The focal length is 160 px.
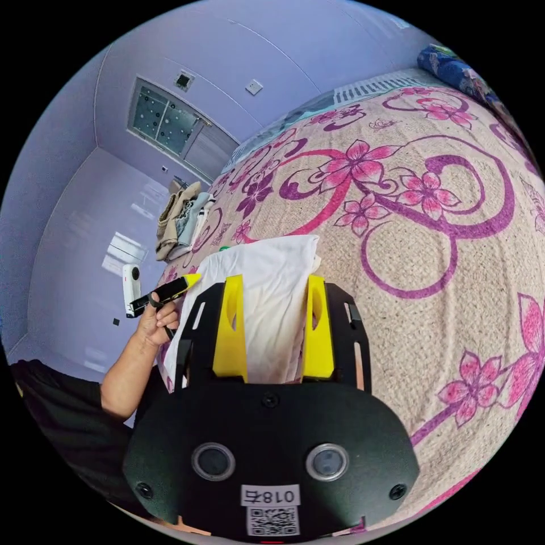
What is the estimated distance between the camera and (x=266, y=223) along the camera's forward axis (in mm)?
263

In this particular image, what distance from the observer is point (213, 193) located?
0.721 meters

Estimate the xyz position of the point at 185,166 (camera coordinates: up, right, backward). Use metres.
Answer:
(1.315, -1.045, -1.446)

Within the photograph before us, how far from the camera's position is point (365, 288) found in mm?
121

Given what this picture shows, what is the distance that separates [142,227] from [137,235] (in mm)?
144

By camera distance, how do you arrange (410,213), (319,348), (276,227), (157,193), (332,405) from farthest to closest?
(157,193)
(276,227)
(410,213)
(319,348)
(332,405)

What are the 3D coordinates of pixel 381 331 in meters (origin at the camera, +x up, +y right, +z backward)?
(-0.040, 0.080, -0.100)

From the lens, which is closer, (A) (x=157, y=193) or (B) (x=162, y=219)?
(B) (x=162, y=219)

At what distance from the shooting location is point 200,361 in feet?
0.201

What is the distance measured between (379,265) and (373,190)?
94mm

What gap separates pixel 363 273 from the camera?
0.414 ft

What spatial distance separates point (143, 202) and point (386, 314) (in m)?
2.854

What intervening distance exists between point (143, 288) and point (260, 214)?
251.2 centimetres

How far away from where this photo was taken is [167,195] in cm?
196.8

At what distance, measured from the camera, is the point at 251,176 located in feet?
1.413

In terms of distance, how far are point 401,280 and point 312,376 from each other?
0.103 m

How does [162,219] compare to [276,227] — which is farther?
[162,219]

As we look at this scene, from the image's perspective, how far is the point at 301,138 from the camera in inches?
13.06

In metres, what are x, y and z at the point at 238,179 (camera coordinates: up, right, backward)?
(0.365, -0.131, -0.521)

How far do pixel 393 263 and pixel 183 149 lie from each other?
6.795 feet

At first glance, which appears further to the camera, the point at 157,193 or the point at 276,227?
the point at 157,193

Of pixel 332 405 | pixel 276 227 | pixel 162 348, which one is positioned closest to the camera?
pixel 332 405

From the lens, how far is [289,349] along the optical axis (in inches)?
4.93
